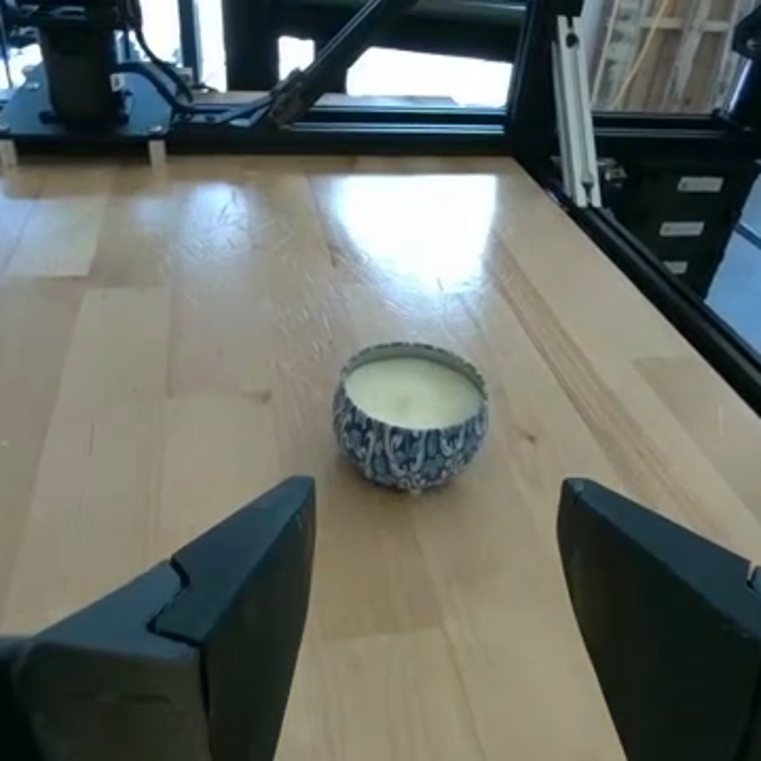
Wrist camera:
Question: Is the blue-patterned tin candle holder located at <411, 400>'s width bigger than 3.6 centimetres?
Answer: Yes

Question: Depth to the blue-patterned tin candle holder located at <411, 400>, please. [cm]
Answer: 27.2 centimetres

